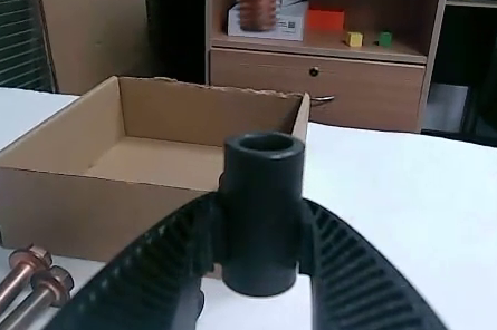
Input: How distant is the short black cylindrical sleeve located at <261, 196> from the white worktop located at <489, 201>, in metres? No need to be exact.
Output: It's about 0.29 m.
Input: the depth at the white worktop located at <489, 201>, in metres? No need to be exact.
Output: 0.36 m, roughly.
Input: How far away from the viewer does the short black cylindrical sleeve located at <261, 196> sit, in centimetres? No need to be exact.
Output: Roughly 12 cm from the viewpoint.
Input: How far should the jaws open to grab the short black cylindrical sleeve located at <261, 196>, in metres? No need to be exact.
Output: Maybe 0.02 m.
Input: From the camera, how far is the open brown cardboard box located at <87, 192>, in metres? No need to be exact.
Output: 0.26 m or so.
